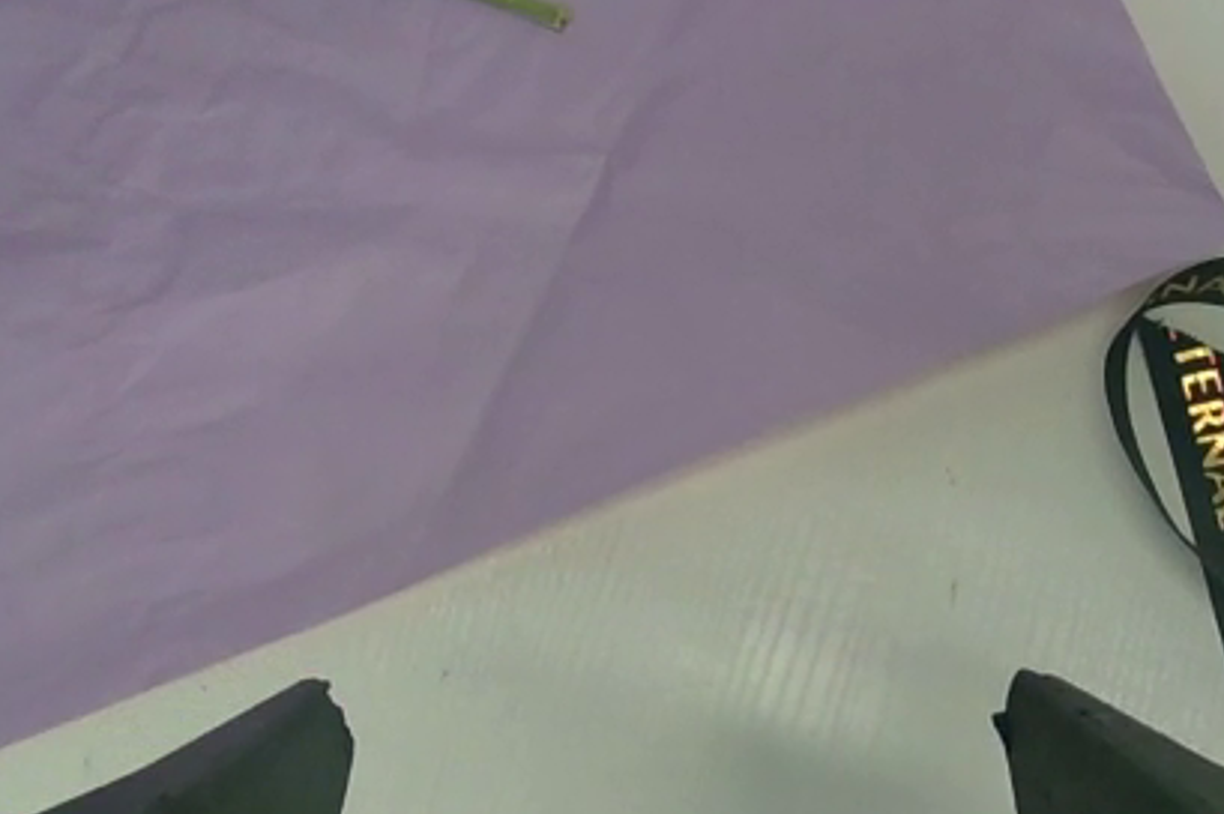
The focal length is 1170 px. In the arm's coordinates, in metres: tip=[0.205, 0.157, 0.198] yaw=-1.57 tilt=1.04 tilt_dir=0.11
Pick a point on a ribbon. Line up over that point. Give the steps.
Ribbon: at (1207, 447)
Spot straight below the gripper: (808, 721)
Offset right in the picture ~ 0.111 m
Offset up in the picture ~ 0.073 m
Picture right, in the arm's axes = (cos(yaw), sin(yaw)) = (cos(-1.57), sin(-1.57)) = (0.001, -1.000)
Picture up, in the arm's axes = (-sin(yaw), cos(yaw)) = (1.000, 0.001)
Move = offset right * picture right + offset up * picture up = 0.111 * (0.001, -1.000) + 0.073 * (1.000, 0.001) = (0.073, -0.111) m
Target = tip + move = (0.205, 0.157) + (0.073, -0.111) = (0.278, 0.046) m
Distance to move = sqrt(0.073**2 + (-0.111)**2) = 0.133 m
Already lined up (within 0.02 m)? 0.133 >= 0.02, so no
